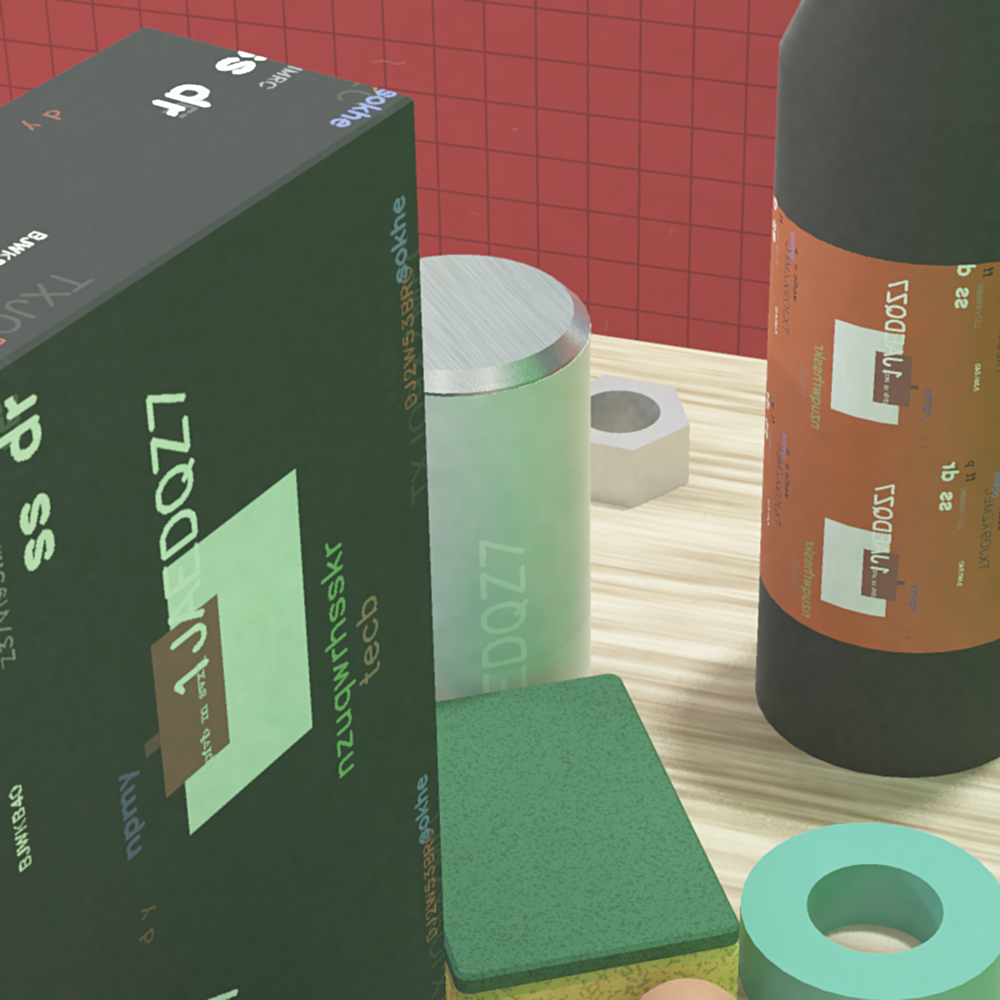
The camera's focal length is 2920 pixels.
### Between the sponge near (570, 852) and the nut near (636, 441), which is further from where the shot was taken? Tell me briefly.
That would be the nut.

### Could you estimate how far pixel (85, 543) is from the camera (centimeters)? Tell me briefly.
Close to 41.3 centimetres.

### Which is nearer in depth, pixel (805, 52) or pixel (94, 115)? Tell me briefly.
Should be pixel (94, 115).

